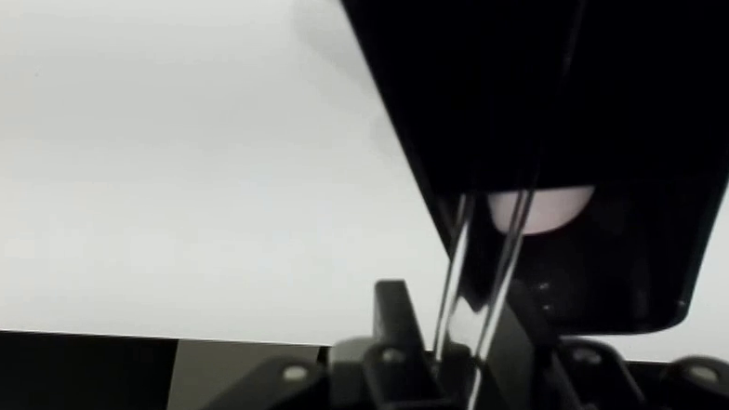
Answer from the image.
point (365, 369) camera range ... 12.3 centimeters.
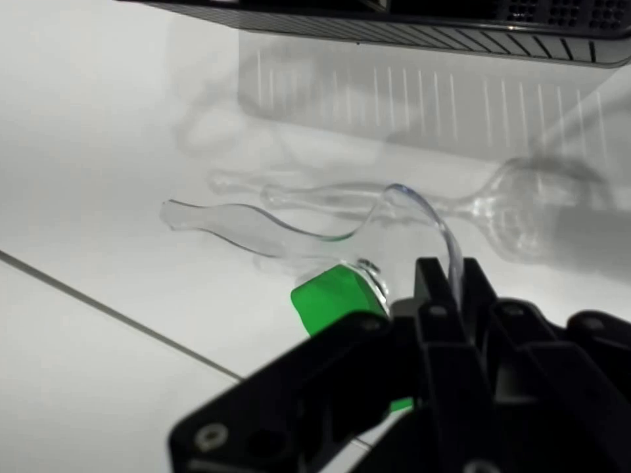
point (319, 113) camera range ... 32.6 centimeters.
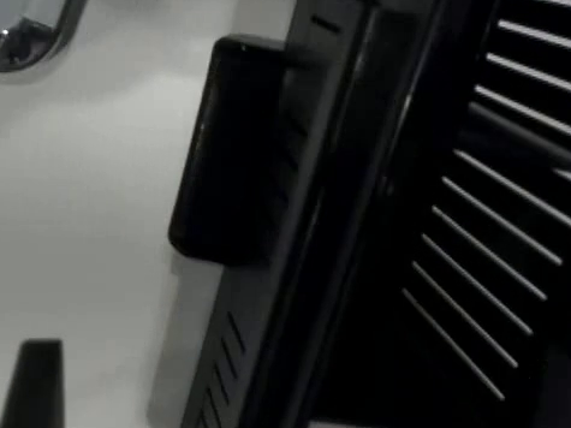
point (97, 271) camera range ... 30.7 centimeters.
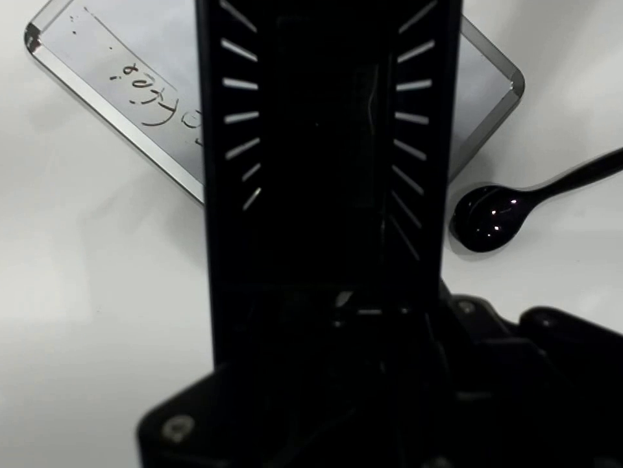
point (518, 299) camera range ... 44.7 centimeters.
